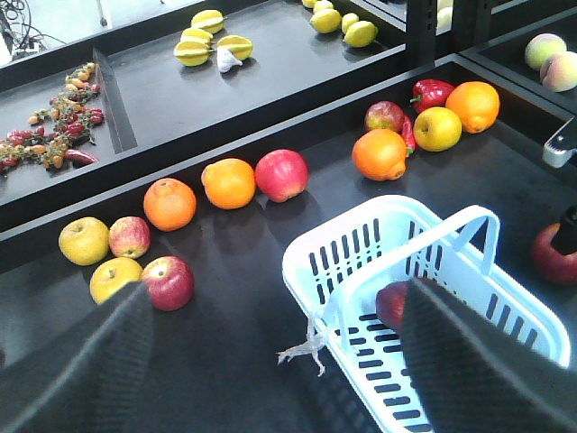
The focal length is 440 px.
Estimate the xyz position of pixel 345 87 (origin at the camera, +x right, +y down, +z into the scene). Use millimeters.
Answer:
(148, -242, 986)

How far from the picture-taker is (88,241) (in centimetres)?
74.2

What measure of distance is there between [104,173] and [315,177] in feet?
1.37

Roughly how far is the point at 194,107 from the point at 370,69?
1.421 feet

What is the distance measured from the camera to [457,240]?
19.47 inches

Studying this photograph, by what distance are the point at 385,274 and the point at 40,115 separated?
1.00m

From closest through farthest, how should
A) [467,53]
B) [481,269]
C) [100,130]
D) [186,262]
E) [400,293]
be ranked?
[481,269] → [400,293] → [186,262] → [467,53] → [100,130]

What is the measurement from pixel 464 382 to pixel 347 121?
2.820 ft

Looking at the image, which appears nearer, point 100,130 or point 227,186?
point 227,186

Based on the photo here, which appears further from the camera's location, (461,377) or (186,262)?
(186,262)

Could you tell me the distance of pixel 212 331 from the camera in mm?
647

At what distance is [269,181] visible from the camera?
76.3 centimetres

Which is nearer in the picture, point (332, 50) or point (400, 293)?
point (400, 293)

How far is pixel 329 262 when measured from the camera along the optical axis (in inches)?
22.88

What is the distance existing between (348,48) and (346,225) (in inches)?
30.02

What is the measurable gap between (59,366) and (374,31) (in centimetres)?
118.4

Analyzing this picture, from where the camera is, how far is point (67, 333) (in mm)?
97

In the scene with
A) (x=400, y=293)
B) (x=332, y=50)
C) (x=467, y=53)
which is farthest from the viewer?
(x=332, y=50)

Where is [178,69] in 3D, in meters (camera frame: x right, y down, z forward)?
(-0.283, -0.364, 1.273)

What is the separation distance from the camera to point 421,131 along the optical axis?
31.81 inches

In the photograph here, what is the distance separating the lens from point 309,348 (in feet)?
1.47

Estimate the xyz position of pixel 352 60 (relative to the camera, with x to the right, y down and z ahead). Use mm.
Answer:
(186, -344, 1131)

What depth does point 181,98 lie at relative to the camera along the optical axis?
1.15 m
